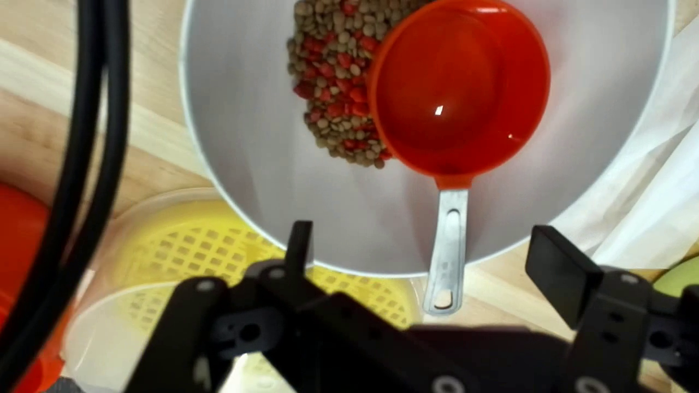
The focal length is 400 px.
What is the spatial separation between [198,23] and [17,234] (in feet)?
0.57

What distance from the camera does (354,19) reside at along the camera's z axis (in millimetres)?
175

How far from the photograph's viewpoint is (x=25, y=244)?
0.709 feet

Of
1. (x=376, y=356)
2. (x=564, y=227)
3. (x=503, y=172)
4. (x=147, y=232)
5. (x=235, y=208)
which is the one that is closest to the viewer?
(x=376, y=356)

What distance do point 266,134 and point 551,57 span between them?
139 millimetres

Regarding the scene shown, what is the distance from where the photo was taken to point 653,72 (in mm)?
159

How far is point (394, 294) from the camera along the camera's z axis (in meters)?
0.30

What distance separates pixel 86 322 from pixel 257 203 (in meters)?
0.12

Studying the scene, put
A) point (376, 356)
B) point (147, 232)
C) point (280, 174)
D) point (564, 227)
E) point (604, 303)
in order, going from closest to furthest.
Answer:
point (376, 356) < point (604, 303) < point (280, 174) < point (147, 232) < point (564, 227)

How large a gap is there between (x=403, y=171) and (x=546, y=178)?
74mm

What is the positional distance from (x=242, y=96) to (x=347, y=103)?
51mm

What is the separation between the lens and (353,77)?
0.617 feet

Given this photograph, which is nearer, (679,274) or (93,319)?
(93,319)

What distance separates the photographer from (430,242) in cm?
22.1

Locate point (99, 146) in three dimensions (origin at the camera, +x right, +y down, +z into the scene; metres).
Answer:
(-0.142, -0.028, 0.226)

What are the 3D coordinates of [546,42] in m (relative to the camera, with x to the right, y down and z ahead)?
(0.092, -0.072, 0.187)

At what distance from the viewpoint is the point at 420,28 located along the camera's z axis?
0.18 meters

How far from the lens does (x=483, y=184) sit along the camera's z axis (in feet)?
0.70

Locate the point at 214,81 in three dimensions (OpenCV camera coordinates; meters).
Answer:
(-0.051, -0.043, 0.150)

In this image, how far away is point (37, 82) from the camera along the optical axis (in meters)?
0.21

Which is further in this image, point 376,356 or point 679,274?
point 679,274

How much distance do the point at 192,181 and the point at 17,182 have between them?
4.00 inches

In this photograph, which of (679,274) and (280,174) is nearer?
(280,174)
